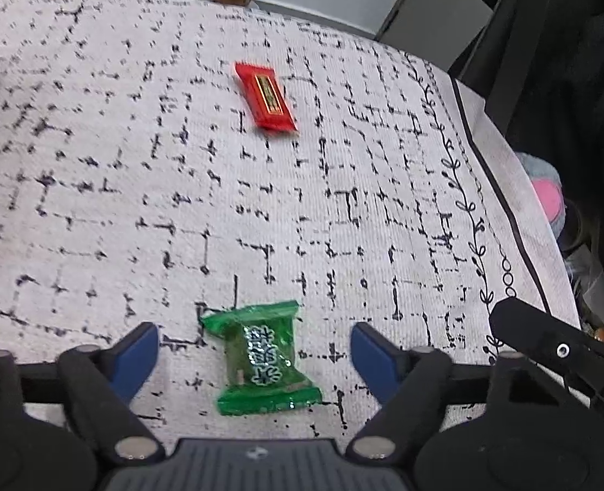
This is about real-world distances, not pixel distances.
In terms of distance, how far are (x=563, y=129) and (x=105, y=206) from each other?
16.10 inches

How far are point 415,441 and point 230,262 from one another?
0.179 meters

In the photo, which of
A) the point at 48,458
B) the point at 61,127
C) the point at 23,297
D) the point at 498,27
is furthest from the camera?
the point at 498,27

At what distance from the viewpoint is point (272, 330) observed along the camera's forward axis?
0.641ft

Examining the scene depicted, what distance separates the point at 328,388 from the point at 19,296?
17.4 centimetres

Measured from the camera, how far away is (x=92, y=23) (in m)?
0.287

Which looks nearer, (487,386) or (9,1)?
(487,386)

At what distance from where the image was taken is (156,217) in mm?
225

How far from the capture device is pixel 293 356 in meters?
0.206

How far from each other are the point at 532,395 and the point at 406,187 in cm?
24.8

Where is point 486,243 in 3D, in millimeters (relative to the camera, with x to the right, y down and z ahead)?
(150, -1, 306)

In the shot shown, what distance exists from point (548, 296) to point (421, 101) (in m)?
0.218

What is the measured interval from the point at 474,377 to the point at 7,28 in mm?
414

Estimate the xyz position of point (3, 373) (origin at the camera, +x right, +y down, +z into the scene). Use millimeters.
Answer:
(-66, 30, 70)

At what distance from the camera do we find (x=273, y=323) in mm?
207

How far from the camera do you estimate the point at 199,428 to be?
17.1 cm

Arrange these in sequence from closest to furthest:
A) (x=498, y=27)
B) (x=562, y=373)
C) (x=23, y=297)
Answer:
(x=562, y=373)
(x=23, y=297)
(x=498, y=27)

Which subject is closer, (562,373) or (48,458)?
(48,458)

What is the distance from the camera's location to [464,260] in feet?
0.950

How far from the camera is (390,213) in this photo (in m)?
0.282

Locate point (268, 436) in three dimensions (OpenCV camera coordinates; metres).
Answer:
(-0.015, 0.095, 0.186)

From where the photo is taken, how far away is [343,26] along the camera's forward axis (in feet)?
4.414
